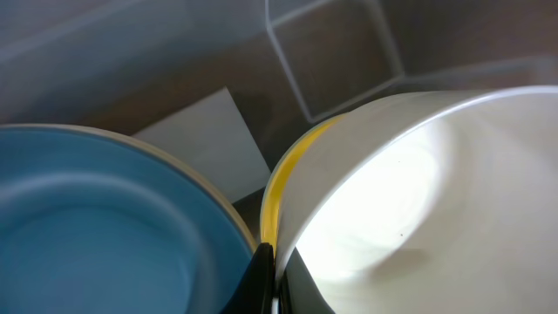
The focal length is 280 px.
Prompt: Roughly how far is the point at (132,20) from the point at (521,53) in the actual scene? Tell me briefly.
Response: About 27.9 cm apart.

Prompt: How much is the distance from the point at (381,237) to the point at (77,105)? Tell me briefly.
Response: It's about 19.9 cm.

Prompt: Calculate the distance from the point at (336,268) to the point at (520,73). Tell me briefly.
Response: About 21.0 cm, straight-line.

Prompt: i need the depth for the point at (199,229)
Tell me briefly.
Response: It's about 16.2 cm away.

